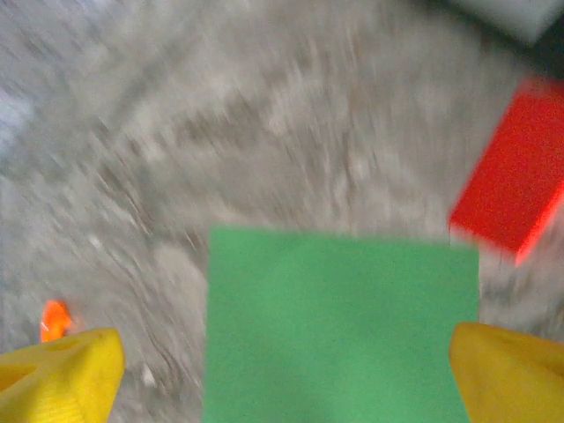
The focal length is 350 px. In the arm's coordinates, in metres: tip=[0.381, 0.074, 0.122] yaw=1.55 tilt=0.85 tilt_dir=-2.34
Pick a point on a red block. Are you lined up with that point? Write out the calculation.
Red block: at (515, 198)
Spot straight below the gripper: (421, 293)
Offset right in the picture ≈ 0.047 m
Offset up in the picture ≈ 0.042 m
Picture right, in the arm's axes = (cos(yaw), sin(yaw)) = (cos(1.55), sin(1.55)) = (0.021, 1.000)
Picture up, in the arm's axes = (-sin(yaw), cos(yaw)) = (-1.000, 0.021)
Move = offset right × picture right + offset up × picture up = 0.047 × (0.021, 1.000) + 0.042 × (-1.000, 0.021) = (-0.041, 0.048) m
Goal = tip + move = (0.381, 0.074) + (-0.041, 0.048) = (0.340, 0.122) m
Distance to move = √((-0.041)² + 0.048²) = 0.063 m
Lined up (within 0.02 m)? 0.063 ≥ 0.02, so no
